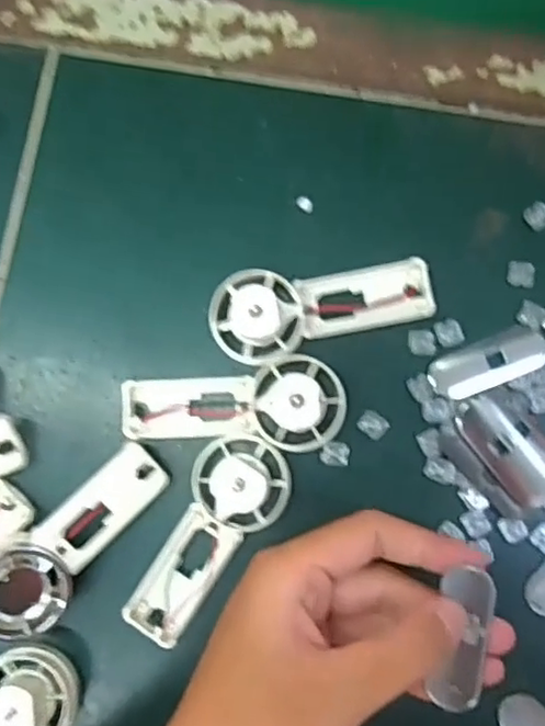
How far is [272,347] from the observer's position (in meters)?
0.299

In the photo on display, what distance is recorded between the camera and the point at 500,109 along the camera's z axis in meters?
0.318

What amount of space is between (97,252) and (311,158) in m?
0.108

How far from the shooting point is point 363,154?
1.039 ft

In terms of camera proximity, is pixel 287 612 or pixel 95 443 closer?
pixel 287 612

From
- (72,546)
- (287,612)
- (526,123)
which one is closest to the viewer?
(287,612)

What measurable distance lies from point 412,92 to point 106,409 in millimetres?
201

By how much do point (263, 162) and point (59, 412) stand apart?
147 mm

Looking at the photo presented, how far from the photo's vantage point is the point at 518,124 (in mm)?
314

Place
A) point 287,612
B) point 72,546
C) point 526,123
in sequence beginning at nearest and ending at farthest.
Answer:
point 287,612 < point 72,546 < point 526,123

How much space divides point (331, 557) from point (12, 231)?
0.205m

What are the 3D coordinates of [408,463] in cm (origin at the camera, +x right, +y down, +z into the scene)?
(5.8, 4.3, 30.4)

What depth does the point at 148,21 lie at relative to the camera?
0.327 m

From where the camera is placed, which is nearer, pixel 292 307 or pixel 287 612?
pixel 287 612

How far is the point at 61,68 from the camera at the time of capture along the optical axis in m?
0.326

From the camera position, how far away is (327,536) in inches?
10.05

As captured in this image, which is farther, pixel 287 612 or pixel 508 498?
pixel 508 498

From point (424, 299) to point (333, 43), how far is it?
0.422 feet

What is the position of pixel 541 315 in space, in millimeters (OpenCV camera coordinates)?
(116, -21, 307)

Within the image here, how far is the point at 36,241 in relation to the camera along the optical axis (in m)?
0.320

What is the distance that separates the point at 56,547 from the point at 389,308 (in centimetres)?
17.2

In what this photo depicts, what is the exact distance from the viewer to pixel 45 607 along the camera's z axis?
0.279 meters

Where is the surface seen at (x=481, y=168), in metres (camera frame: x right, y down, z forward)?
(0.092, -0.086, 0.312)
